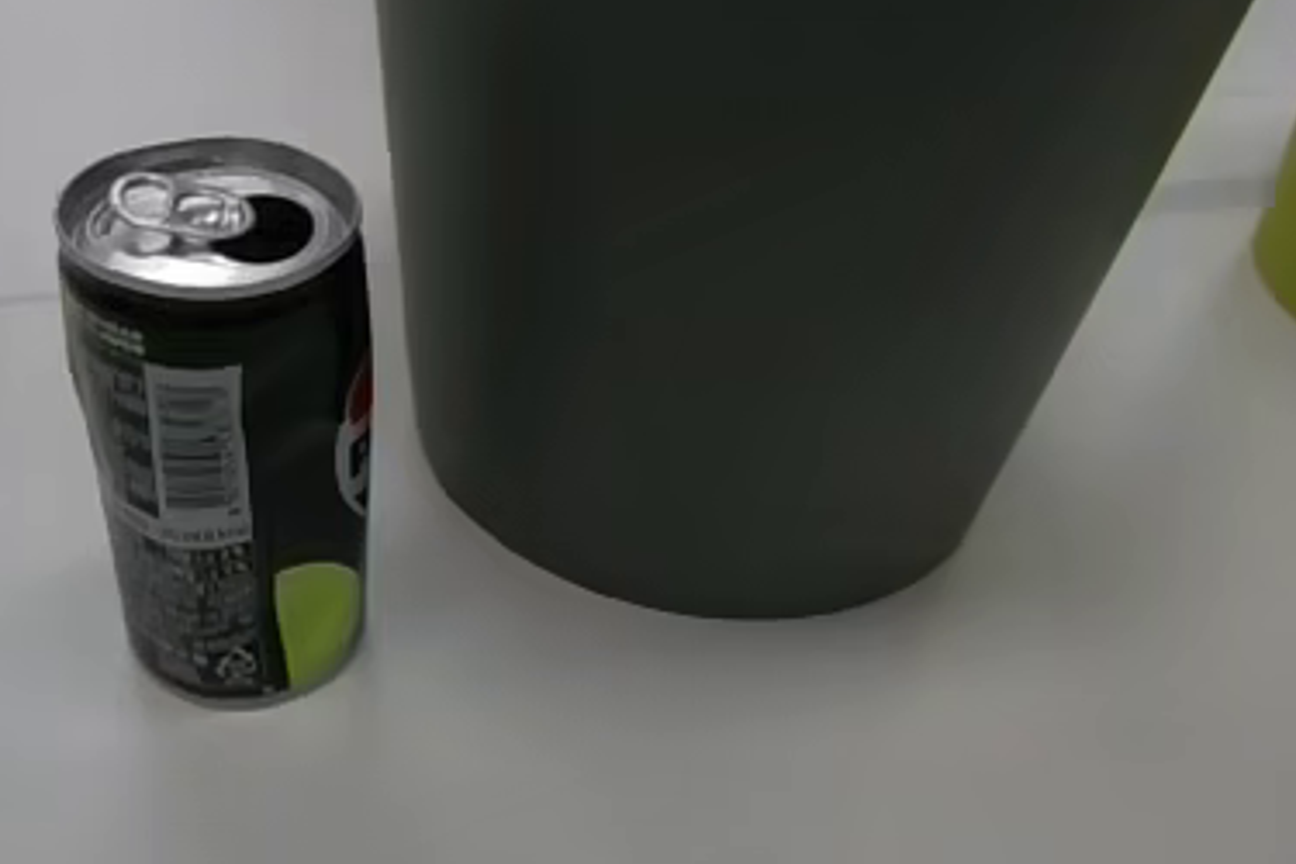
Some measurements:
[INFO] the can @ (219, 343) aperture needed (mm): 51
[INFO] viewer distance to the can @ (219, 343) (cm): 22.4
